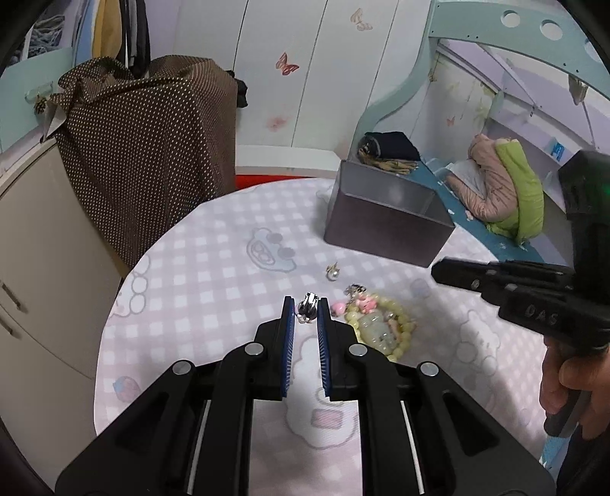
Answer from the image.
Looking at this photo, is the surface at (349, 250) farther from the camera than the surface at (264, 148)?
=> No
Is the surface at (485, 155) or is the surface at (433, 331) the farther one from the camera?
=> Probably the surface at (485, 155).
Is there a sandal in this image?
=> No
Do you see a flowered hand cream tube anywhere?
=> No
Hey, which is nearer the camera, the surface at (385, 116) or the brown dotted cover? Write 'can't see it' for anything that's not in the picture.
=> The brown dotted cover sits closer.
